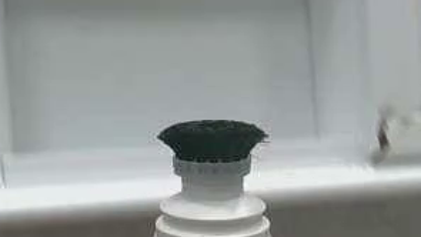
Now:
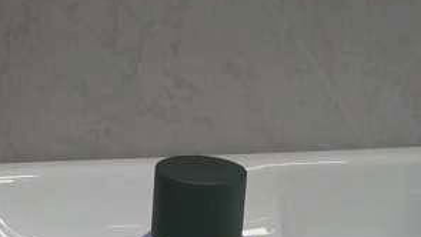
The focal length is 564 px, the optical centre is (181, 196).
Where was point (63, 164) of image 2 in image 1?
out of view
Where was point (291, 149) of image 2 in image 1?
out of view
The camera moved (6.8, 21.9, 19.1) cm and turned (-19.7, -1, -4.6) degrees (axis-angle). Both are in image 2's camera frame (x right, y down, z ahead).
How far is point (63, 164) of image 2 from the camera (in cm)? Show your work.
Same point in image 1: out of view, so can't triangulate
Depth by eye ≈ 37.8 cm
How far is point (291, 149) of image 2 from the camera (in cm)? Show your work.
Same point in image 1: out of view, so can't triangulate
Depth by eye ≈ 41.1 cm
